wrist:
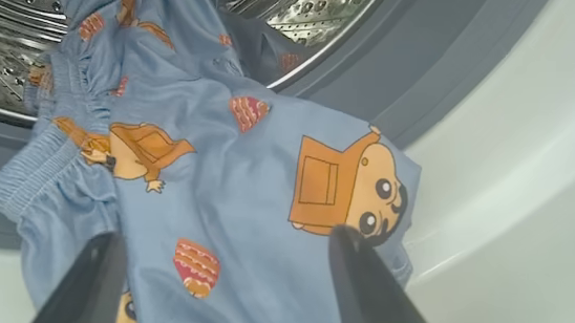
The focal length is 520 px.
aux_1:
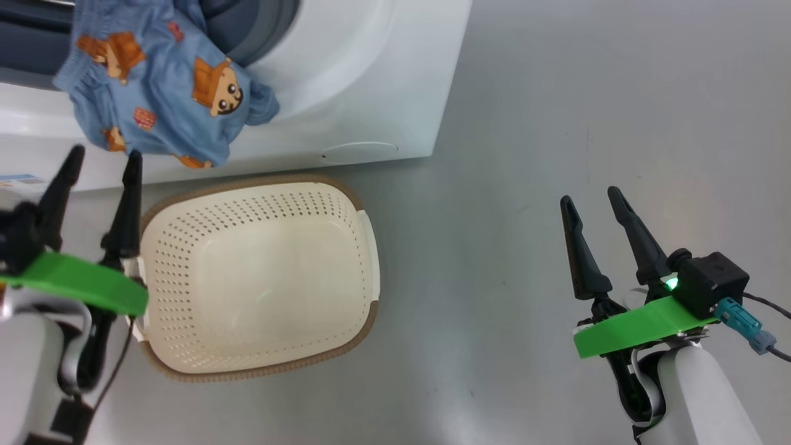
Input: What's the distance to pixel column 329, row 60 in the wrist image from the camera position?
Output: 0.248 m.
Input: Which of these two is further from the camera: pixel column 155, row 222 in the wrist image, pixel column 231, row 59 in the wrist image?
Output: Pixel column 231, row 59 in the wrist image.
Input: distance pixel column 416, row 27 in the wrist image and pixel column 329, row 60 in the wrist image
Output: 0.047 m.
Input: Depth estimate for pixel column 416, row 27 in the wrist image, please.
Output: 0.213 m.
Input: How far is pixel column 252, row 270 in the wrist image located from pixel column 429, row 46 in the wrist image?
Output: 0.110 m.
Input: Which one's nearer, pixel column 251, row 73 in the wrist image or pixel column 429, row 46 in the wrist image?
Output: Pixel column 429, row 46 in the wrist image.
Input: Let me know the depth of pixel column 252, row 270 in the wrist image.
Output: 0.192 m.
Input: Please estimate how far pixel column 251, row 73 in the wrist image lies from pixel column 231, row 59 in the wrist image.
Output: 0.013 m.
